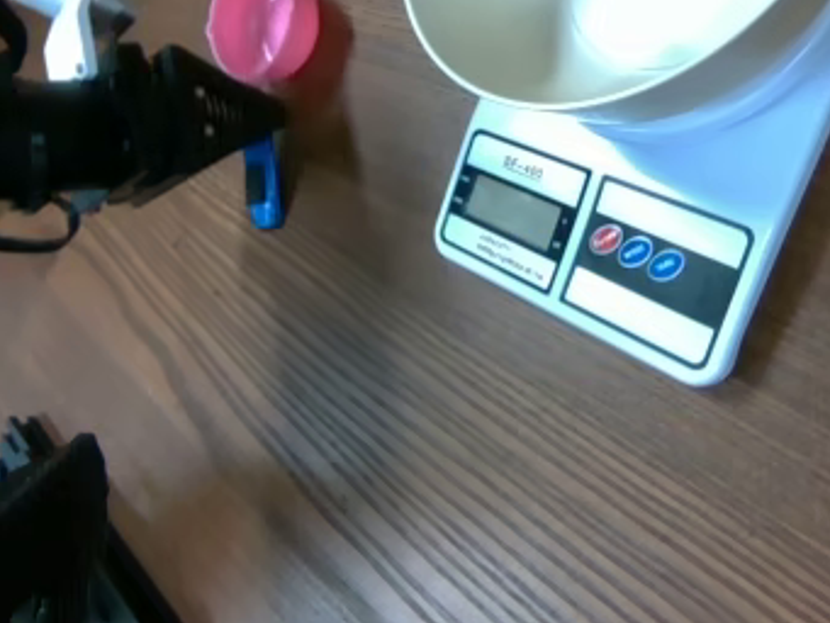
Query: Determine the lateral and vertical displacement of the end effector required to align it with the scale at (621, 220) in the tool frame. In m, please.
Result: right by 0.051 m, down by 0.067 m
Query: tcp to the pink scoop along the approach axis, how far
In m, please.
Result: 0.414 m
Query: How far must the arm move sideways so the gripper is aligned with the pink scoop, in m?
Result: left by 0.142 m
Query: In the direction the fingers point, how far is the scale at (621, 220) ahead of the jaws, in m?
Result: 0.210 m
